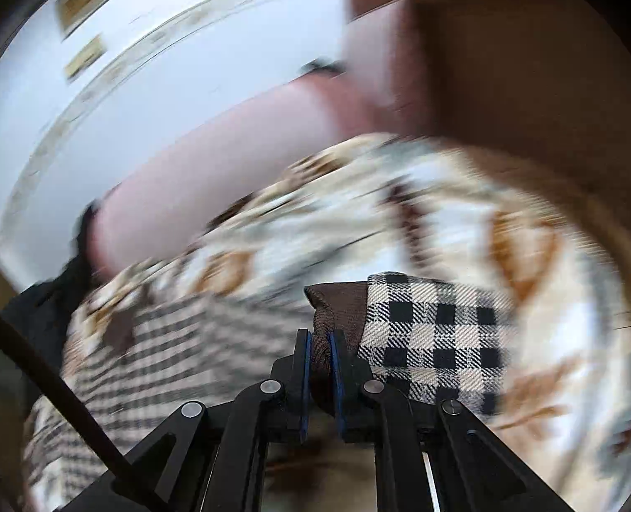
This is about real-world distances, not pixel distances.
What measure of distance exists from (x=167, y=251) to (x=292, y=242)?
35.3 centimetres

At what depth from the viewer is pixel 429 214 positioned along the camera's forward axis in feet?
0.959

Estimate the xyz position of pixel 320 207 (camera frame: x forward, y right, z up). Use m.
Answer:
(0.387, 0.007, 0.075)

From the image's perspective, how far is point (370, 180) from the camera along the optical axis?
15.31 inches

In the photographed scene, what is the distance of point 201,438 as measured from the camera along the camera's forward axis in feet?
0.174

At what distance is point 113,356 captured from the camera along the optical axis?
0.318 m

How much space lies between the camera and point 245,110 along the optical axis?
19.33 inches

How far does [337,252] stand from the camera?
31.8 cm

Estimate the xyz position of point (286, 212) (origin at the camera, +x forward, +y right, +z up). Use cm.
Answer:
(41.4, -4.7, 7.2)

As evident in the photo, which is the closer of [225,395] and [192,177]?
[225,395]

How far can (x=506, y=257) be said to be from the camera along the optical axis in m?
0.214

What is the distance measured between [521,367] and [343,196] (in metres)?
0.330

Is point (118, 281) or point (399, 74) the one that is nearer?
point (399, 74)

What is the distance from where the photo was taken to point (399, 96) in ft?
1.469

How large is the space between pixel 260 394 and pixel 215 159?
20.18 inches

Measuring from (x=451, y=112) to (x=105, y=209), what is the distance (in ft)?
2.900

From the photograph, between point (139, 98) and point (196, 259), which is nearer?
point (196, 259)
